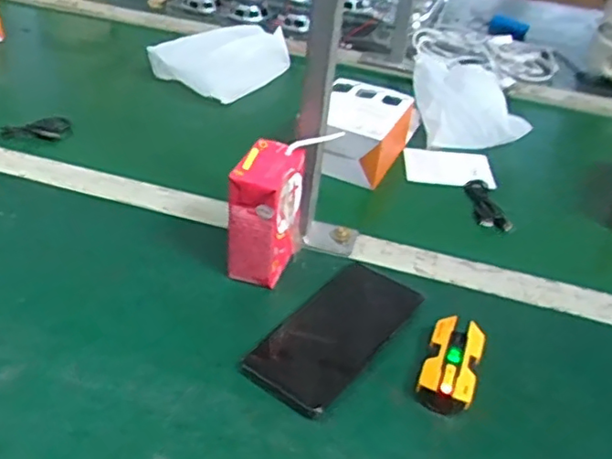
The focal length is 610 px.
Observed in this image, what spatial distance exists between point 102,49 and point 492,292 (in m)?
0.867

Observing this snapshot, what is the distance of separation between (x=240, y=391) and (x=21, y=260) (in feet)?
0.800

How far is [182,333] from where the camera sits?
19.77 inches

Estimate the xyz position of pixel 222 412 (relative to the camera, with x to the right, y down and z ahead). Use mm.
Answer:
(-59, 130, 436)

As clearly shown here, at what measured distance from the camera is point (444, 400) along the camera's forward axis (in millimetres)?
440

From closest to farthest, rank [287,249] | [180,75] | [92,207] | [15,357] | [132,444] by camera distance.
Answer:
[132,444] < [15,357] < [287,249] < [92,207] < [180,75]

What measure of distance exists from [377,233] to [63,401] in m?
0.398

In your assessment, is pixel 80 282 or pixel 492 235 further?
pixel 492 235

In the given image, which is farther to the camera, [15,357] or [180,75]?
[180,75]

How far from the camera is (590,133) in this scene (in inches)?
32.60

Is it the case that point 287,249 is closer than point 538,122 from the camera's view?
Yes

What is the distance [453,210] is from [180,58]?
0.410 m

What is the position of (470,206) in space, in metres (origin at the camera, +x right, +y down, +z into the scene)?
(0.181, -0.026, 0.673)

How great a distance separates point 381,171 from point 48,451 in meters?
0.434

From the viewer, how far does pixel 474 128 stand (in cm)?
76.2

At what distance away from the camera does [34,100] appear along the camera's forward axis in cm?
124.4

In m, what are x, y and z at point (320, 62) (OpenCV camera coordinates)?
(0.011, -0.129, 0.476)

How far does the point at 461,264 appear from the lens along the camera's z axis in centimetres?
57.7

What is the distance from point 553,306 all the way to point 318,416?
25.4cm

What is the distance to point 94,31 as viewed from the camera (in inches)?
43.16

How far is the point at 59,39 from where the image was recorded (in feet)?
3.752

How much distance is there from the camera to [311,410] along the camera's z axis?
43.0 cm

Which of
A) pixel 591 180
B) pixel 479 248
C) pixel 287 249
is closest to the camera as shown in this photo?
pixel 287 249
